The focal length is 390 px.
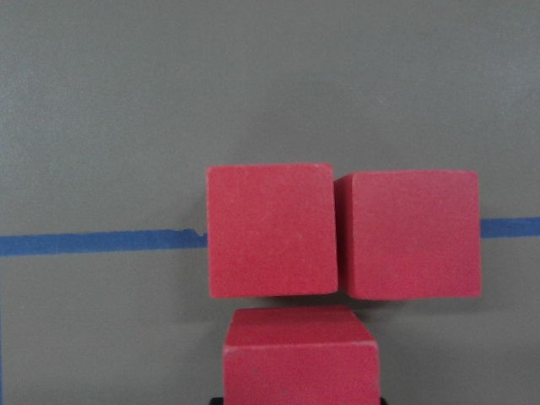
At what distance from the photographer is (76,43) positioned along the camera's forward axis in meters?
0.20

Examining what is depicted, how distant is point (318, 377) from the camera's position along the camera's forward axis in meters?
0.13

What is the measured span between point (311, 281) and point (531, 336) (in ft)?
0.44

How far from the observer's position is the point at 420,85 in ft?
0.68

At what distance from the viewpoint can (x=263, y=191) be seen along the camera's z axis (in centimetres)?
15.0

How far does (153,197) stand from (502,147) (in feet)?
0.60

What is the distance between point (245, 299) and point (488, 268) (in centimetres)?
12.5

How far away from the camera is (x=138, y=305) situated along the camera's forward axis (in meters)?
0.19

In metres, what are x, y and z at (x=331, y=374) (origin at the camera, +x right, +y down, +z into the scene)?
(0.020, 0.056, 0.128)

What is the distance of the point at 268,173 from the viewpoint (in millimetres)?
150

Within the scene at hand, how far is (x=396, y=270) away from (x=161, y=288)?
11.3 cm

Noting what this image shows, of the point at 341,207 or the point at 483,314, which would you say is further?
the point at 483,314

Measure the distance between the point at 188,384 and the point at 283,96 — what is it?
153mm

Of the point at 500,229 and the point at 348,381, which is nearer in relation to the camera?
the point at 348,381

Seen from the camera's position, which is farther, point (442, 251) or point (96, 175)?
point (96, 175)

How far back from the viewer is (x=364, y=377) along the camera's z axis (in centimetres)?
12.8

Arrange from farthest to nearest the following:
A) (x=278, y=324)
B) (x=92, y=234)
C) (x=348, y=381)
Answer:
(x=92, y=234)
(x=278, y=324)
(x=348, y=381)

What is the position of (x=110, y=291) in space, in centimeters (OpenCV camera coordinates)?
(-7.9, 4.3, 19.4)

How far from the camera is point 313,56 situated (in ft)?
0.68

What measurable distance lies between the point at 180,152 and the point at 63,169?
58mm

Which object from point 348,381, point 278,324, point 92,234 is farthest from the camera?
point 92,234

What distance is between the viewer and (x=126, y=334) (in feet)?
0.63

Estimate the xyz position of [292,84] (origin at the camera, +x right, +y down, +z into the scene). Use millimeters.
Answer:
(12, -62, 205)
